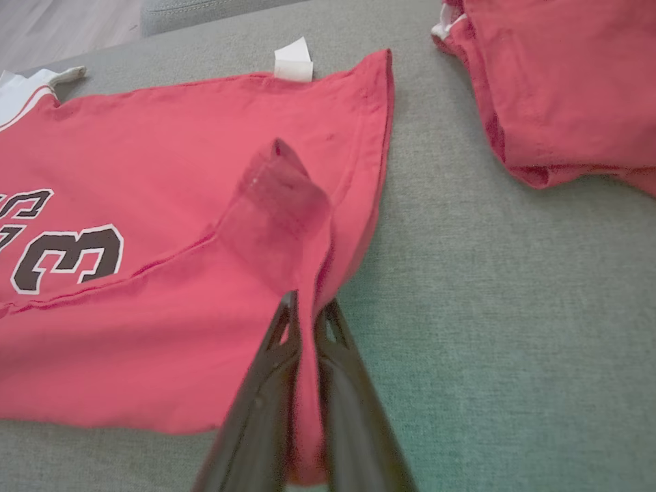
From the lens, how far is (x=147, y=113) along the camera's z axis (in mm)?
241

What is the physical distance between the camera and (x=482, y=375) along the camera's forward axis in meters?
0.143

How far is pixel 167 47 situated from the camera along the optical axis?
12.30 inches

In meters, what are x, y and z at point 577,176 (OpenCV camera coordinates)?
(0.117, -0.032, 0.167)

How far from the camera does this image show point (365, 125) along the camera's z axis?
20.7 centimetres

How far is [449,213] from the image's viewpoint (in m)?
0.179

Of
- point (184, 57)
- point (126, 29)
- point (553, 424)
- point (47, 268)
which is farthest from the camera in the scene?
point (126, 29)

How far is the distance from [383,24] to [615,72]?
0.165 metres

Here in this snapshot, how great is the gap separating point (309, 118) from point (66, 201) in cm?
16.7

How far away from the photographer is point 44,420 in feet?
0.483

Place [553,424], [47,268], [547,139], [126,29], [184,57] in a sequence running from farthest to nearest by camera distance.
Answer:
[126,29] > [184,57] > [47,268] > [547,139] > [553,424]

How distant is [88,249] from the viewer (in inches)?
7.30

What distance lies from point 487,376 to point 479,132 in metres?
0.135

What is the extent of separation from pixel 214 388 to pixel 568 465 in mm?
143

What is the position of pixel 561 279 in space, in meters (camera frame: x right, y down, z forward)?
(0.106, 0.015, 0.158)

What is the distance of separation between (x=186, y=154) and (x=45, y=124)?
14.6 centimetres

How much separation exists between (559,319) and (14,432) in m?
0.272

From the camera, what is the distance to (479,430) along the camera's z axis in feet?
0.440

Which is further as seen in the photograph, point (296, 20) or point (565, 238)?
point (296, 20)

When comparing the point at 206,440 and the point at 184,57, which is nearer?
the point at 206,440

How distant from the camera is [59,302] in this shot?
0.168m

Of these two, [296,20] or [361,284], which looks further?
[296,20]

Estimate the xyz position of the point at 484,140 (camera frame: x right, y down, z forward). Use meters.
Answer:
(0.087, -0.059, 0.199)
